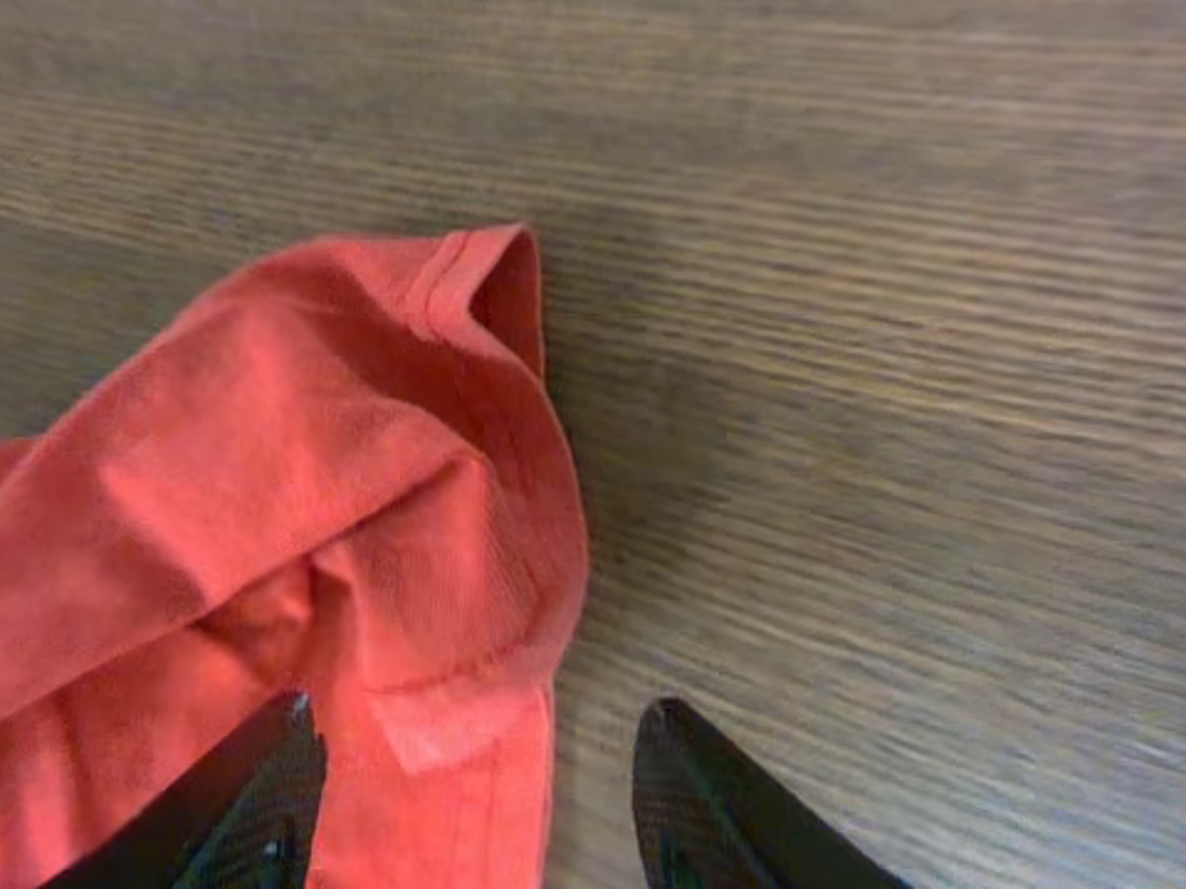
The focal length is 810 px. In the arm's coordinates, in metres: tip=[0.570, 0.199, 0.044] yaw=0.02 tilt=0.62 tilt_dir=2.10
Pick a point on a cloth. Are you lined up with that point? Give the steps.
Cloth: at (1, 621)
Going straight down, the gripper lands at: (539, 689)
Error right in the image ≈ -0.084 m
Error up in the image ≈ 0.009 m
Image right, in the arm's axes = (cos(yaw), sin(yaw)) = (cos(0.02), sin(0.02)) = (1.000, 0.020)
Image up, in the arm's axes = (-sin(yaw), cos(yaw)) = (-0.020, 1.000)
Move = error right × image right + error up × image up = -0.084 × (1.000, 0.020) + 0.009 × (-0.020, 1.000) = (-0.084, 0.007) m
Goal = tip + move = (0.570, 0.199) + (-0.084, 0.007) = (0.486, 0.206) m
Distance to move = √((-0.084)² + 0.007²) = 0.084 m
Lined up (within 0.02 m)? 0.084 ≥ 0.02, so no
